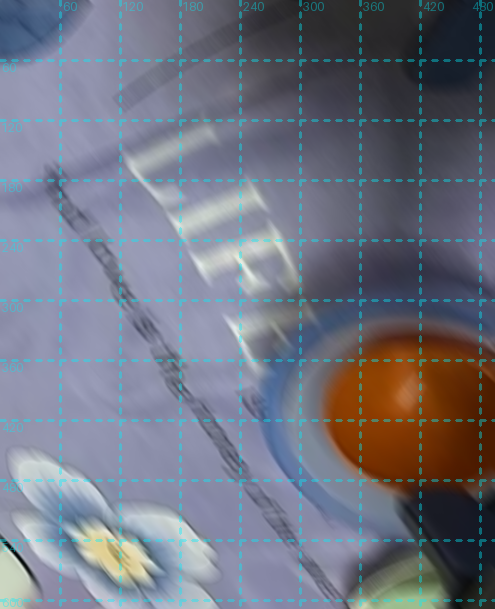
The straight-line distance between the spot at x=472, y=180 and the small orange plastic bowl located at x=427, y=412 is 3 in.
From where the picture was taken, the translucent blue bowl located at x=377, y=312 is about 7 in away.
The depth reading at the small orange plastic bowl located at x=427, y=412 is 7 in.
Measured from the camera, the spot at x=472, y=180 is 7 in away.
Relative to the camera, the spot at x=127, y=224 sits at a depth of 10 in.
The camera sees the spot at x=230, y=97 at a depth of 8 in.
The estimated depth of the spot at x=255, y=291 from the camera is 9 in.
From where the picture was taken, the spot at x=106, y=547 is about 15 in away.
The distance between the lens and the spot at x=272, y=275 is 9 in.
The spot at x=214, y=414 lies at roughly 11 in from the camera.
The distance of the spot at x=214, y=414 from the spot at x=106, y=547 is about 7 in.
